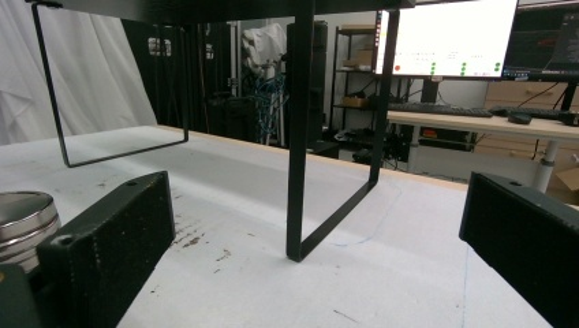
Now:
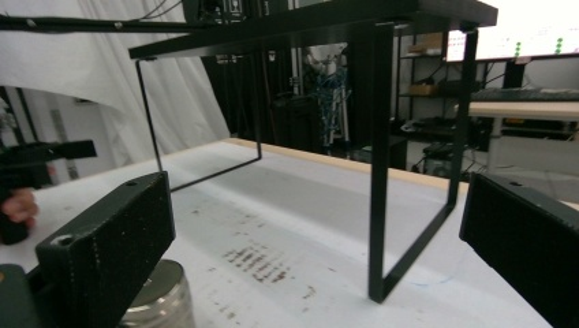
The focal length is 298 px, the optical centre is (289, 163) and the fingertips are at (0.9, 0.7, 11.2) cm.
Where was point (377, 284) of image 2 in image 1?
[295, 245]
